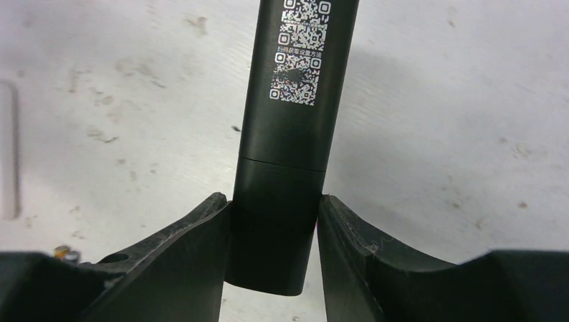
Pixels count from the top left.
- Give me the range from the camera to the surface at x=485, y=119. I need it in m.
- 0.211 m
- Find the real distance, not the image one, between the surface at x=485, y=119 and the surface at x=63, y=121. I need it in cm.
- 35.0 cm
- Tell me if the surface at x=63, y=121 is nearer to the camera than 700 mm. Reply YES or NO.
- YES
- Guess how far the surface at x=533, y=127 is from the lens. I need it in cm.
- 20.5 cm
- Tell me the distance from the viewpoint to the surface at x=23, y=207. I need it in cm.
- 30.2 cm
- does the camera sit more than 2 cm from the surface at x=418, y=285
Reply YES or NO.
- YES
